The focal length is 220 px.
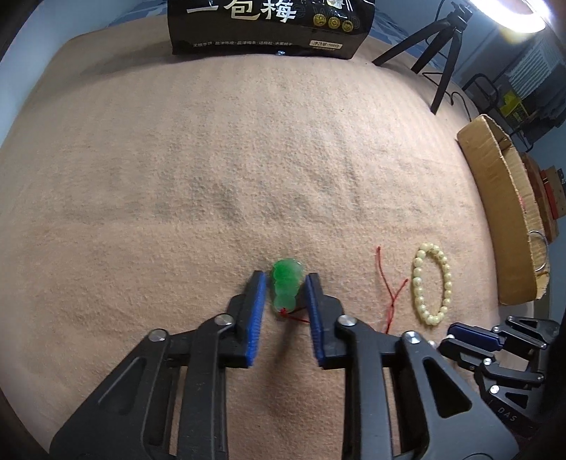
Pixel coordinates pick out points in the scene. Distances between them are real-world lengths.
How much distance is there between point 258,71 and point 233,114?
7.2cm

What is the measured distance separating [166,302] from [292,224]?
89mm

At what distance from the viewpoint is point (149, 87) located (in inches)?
5.60

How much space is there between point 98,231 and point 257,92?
166mm

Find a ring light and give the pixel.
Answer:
(521, 17)

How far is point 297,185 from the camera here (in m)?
0.143

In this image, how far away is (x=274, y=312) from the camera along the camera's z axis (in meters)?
0.117

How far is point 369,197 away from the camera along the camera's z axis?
15.4cm

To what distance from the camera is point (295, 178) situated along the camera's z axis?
145mm

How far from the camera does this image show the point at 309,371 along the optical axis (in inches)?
4.34

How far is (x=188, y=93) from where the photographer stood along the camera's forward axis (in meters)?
0.148

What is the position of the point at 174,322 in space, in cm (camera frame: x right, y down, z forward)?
(-6.0, 5.2, 10.3)

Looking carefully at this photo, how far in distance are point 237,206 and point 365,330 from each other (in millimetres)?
98

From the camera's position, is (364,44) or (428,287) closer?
(428,287)

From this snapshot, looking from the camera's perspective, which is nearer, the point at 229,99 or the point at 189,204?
the point at 189,204

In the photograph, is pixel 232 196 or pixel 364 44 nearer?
pixel 232 196

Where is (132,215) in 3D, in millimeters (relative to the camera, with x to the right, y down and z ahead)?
(-94, -8, 113)

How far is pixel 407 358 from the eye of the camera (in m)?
0.056
